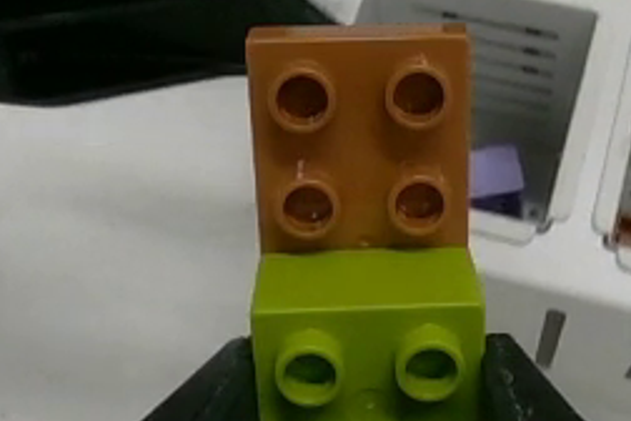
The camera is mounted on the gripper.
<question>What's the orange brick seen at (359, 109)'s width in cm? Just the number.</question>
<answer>3.1</answer>
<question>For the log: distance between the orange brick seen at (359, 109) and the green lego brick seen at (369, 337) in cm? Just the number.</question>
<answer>3.2</answer>
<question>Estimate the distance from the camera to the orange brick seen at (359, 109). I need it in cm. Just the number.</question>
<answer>14.0</answer>
